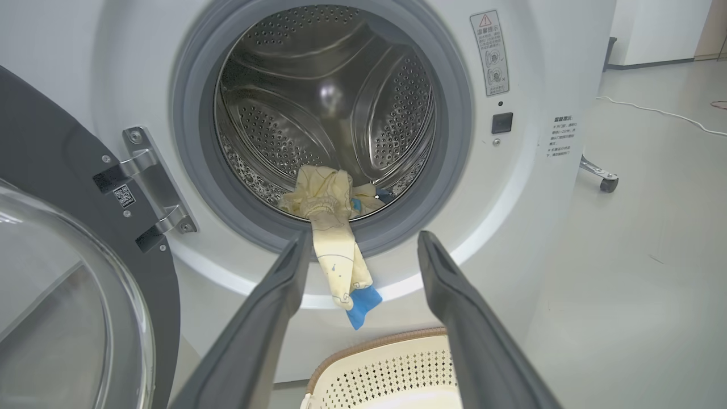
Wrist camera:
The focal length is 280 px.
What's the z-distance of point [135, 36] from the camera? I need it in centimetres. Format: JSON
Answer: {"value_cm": 24.7}
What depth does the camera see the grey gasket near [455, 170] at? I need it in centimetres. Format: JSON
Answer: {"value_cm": 34.7}
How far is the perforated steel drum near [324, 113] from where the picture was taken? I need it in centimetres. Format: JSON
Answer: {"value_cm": 64.5}
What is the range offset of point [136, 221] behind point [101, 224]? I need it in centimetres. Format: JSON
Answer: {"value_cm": 3.8}
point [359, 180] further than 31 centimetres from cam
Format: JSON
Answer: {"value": true}
